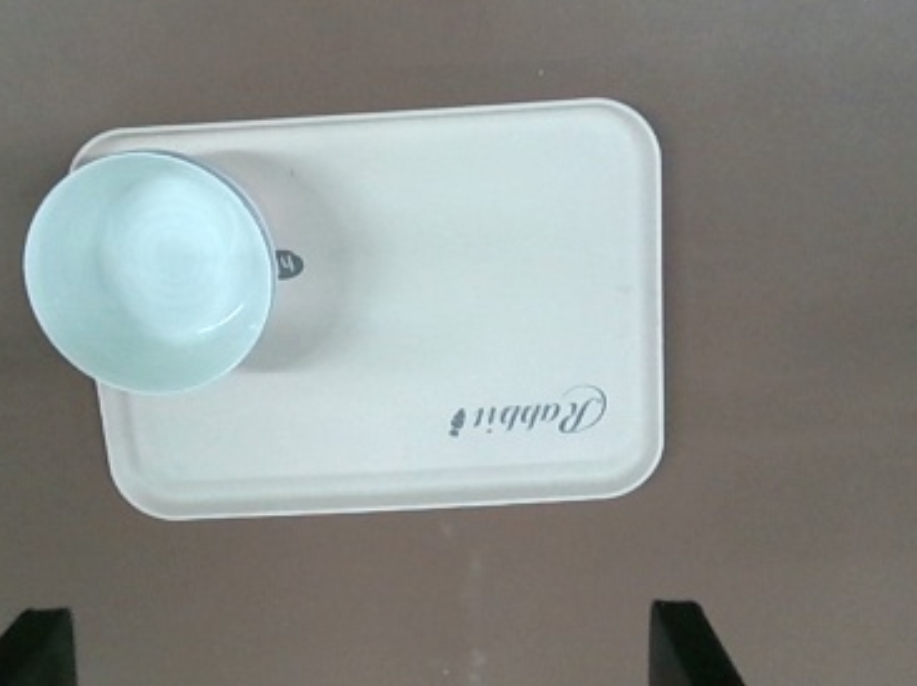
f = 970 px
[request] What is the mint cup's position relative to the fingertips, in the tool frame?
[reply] left 13.2 cm; up 3.1 cm; forward 33.8 cm
